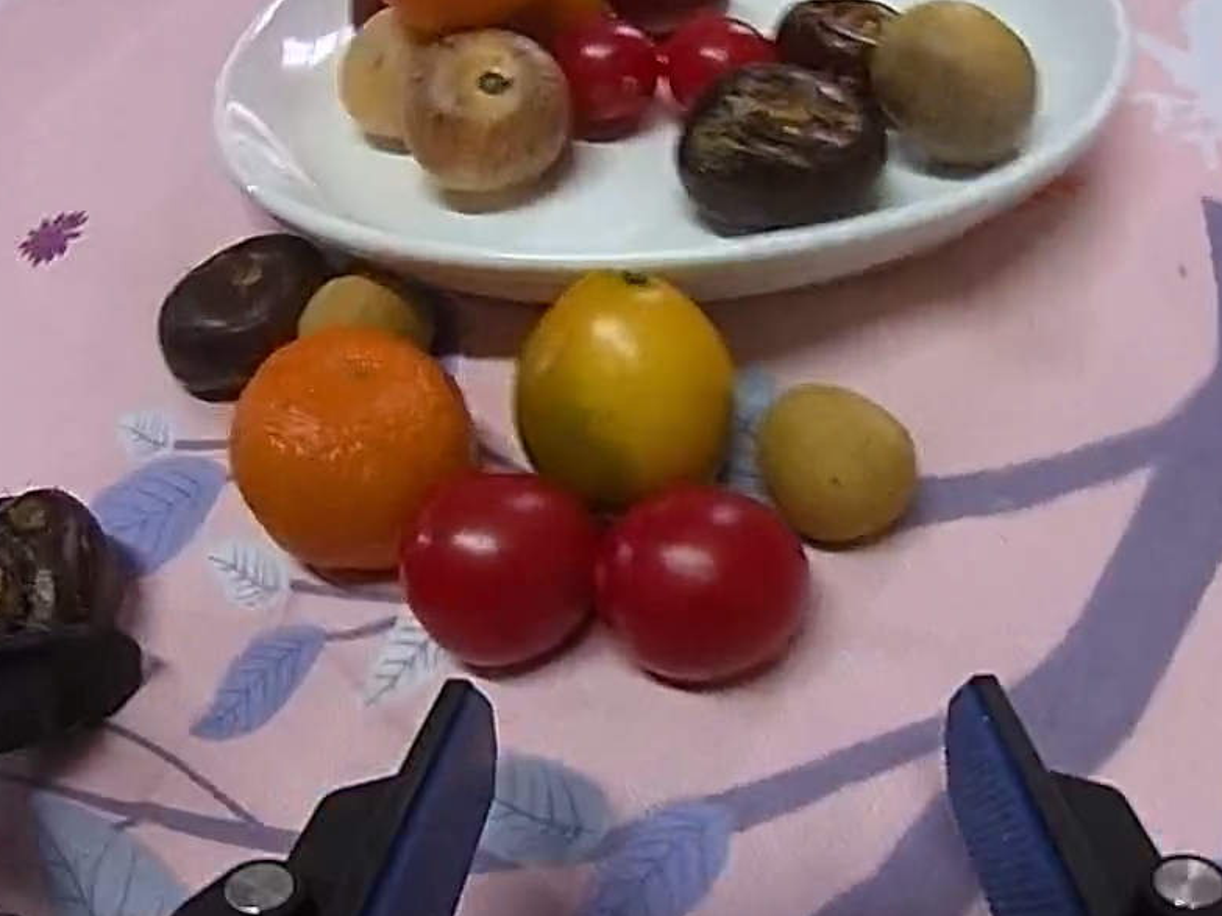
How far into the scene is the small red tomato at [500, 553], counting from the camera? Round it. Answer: 14 cm
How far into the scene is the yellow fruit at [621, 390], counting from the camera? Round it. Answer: 15 cm
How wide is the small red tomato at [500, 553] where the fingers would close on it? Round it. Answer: 3 cm
